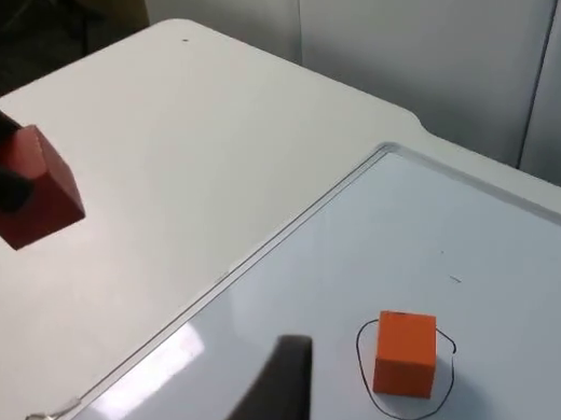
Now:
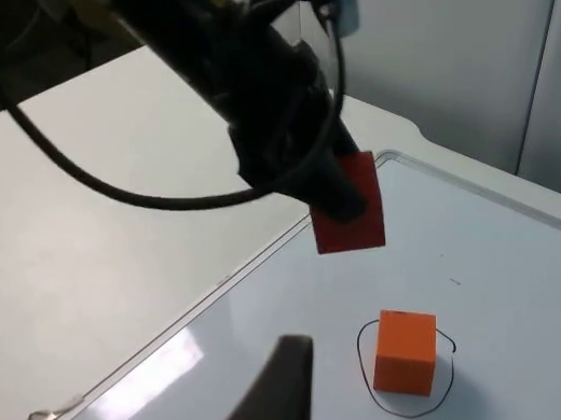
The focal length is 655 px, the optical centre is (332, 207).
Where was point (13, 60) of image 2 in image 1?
[9, 40]
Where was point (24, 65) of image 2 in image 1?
[20, 45]
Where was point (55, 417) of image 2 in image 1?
[52, 419]
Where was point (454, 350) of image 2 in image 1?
[455, 351]
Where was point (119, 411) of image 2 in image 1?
[116, 412]
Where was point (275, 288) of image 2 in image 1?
[274, 285]
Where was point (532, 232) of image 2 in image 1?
[534, 229]
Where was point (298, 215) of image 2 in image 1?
[297, 210]
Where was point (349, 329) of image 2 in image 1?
[347, 328]
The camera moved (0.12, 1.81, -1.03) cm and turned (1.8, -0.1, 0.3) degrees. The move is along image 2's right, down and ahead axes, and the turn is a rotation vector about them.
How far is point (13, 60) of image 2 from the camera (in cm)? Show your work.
Same point in image 1: (9, 40)
Lens distortion: small
Corrected for the turn = (9, 40) rotated by (-1.8, 0.1, -0.3) degrees = (12, 64)
Disparity in y = 64 - 60 = 4 px, too small to triangulate
Depth ≈ 259.9 cm
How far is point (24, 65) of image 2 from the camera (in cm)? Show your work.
Same point in image 1: (20, 45)
Lens distortion: small
Corrected for the turn = (20, 45) rotated by (-1.8, 0.1, -0.3) degrees = (23, 68)
Disparity in y = 68 - 65 = 3 px, too small to triangulate
Depth ≈ 257.5 cm
